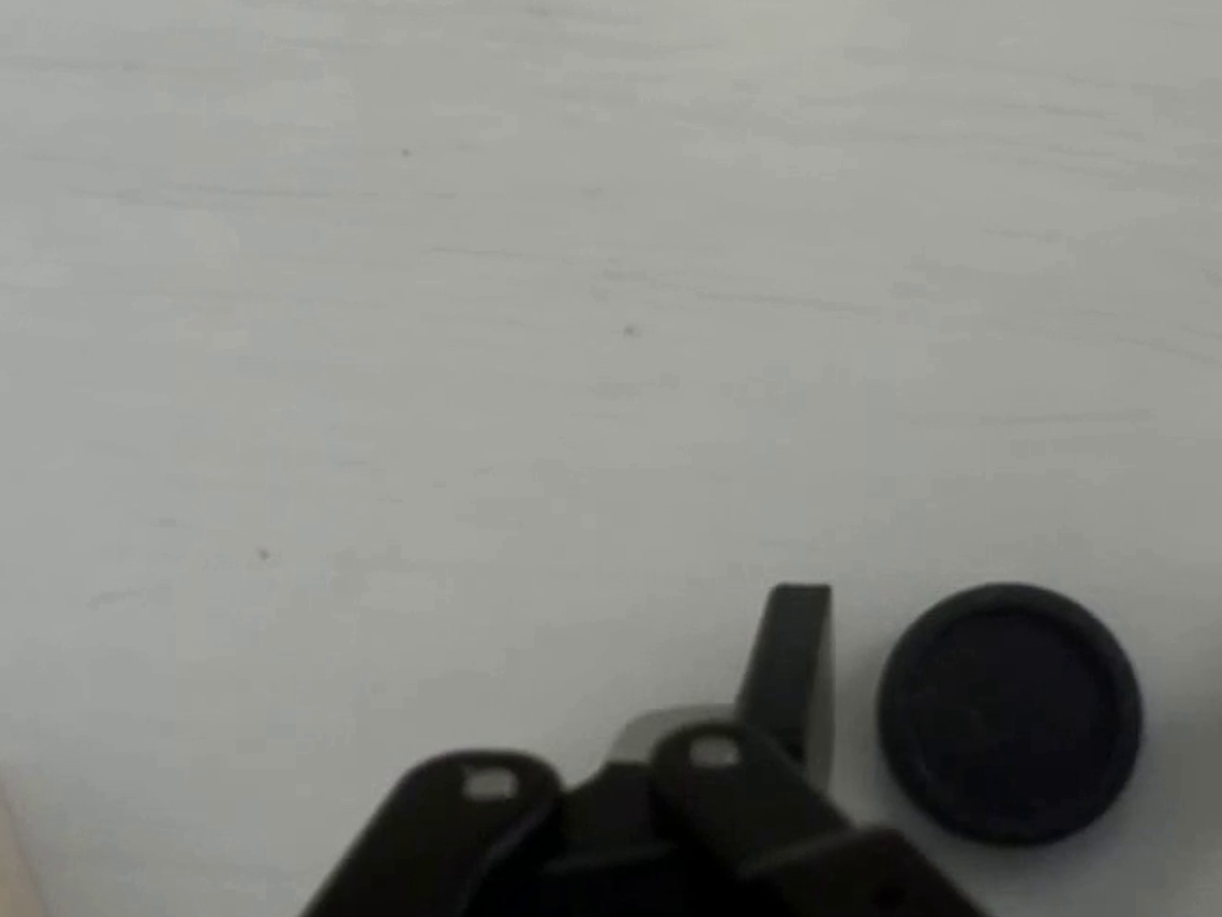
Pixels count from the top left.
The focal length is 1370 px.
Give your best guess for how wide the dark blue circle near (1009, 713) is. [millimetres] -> around 31 millimetres
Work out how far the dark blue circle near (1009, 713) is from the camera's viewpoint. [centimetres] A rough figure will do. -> around 16 centimetres
